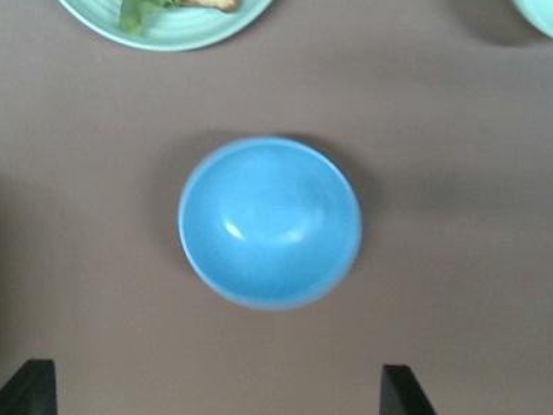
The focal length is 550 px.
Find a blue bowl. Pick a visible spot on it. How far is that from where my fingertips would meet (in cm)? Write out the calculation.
Where the fingertips would meet: pixel (219, 394), depth ≈ 16.4 cm
Blue bowl: pixel (271, 220), depth ≈ 46.1 cm
Ahead = object depth - fingertip depth = 46.1 - 16.4 = 29.7 cm
Right of the fingertips ≈ 2.5 cm
Down from the fingertips ≈ -3.4 cm
Total distance = √(ahead² + right² + down²) = √(29.7² + 2.5² + (-3.4)²) = 30.0 cm
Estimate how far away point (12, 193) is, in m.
0.473
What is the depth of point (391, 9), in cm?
41.5
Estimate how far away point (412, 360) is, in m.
0.508
